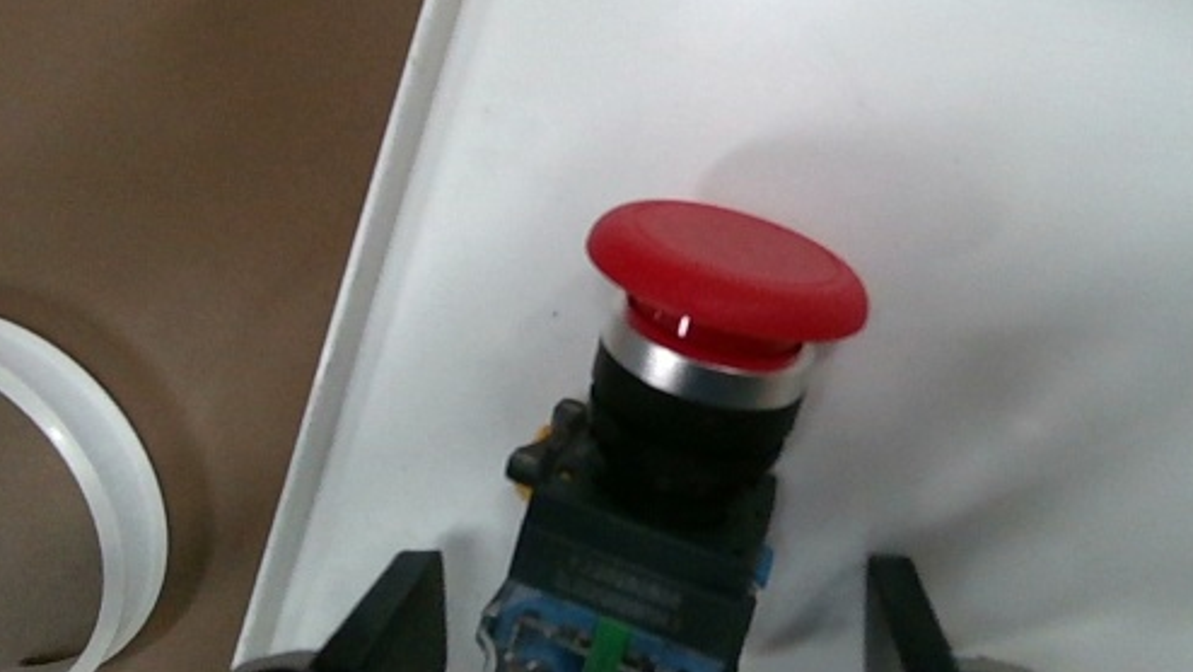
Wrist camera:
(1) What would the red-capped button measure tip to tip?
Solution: 4.1 cm
